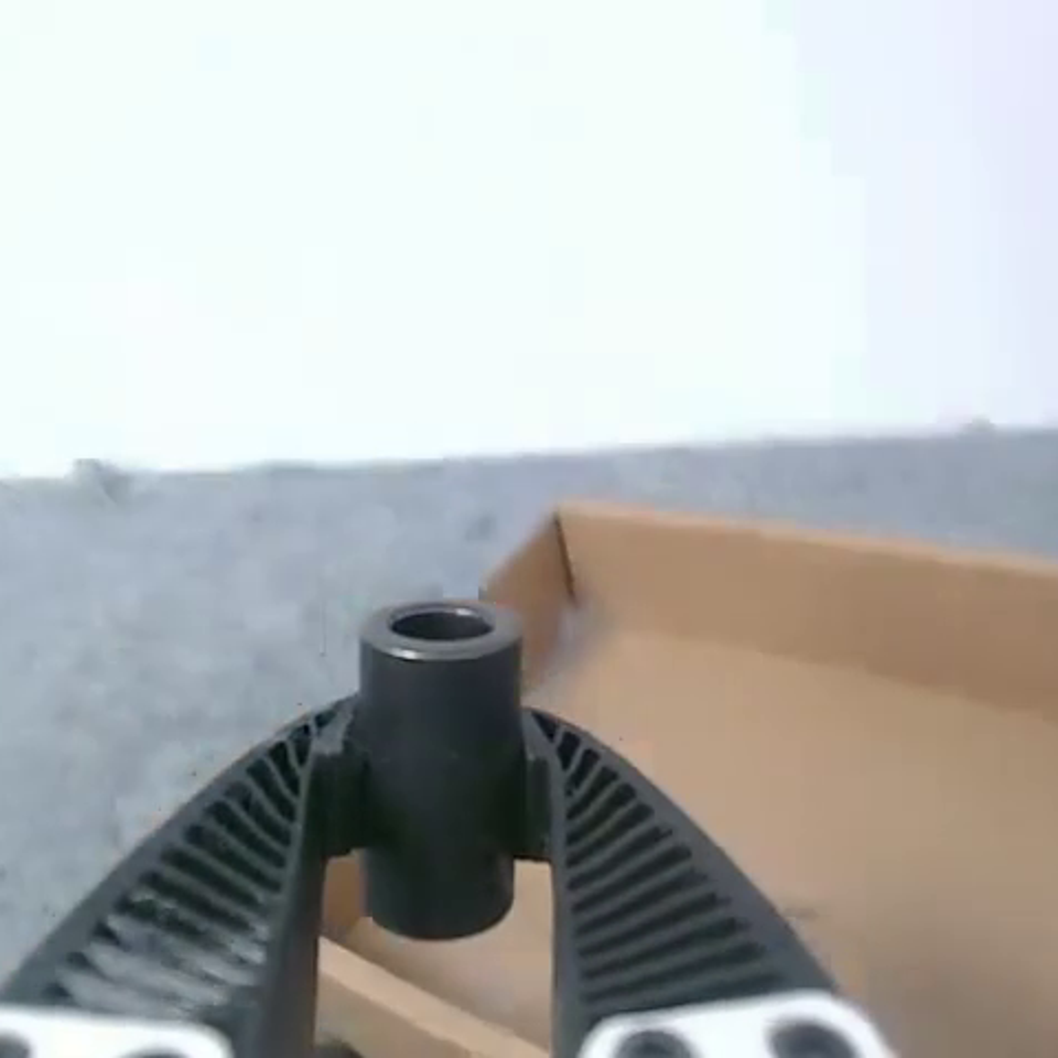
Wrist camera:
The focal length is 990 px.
the black sleeve longest visible dimension:
41 mm
the black sleeve width estimate:
18 mm
the black sleeve vs the cardboard box nearer camera:
the black sleeve
